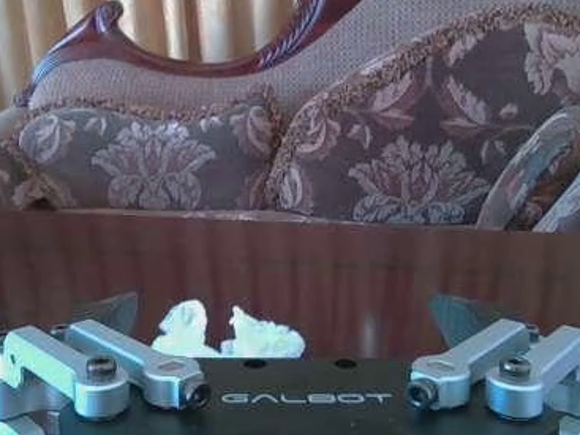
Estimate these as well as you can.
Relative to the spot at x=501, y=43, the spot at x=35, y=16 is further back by 98 cm.
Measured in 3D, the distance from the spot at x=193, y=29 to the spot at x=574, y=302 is 203 cm.
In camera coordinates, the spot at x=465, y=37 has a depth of 136 cm.
